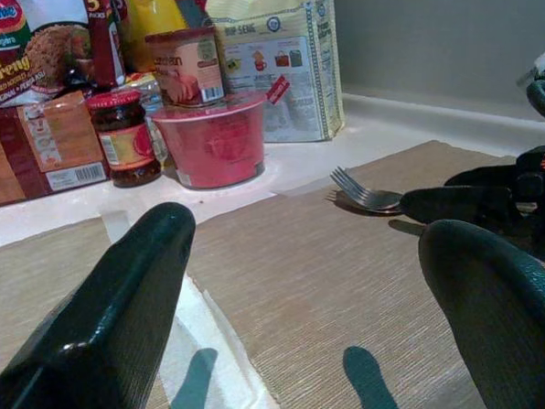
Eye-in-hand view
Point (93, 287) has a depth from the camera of 2.5 in.
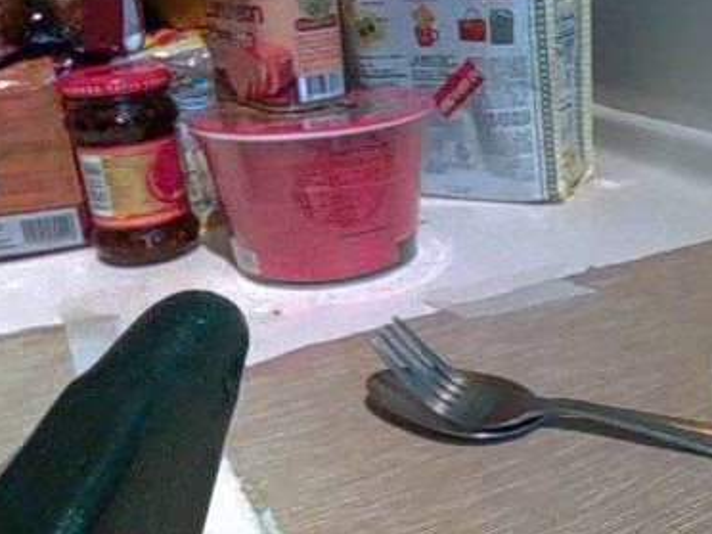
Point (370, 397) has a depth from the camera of 11.8 in.
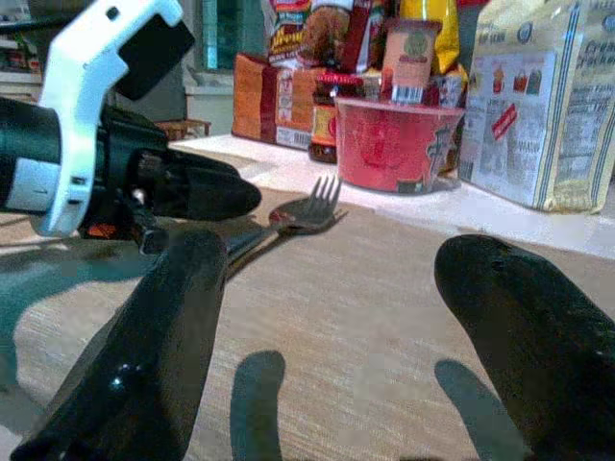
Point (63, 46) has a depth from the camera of 6.2 in.
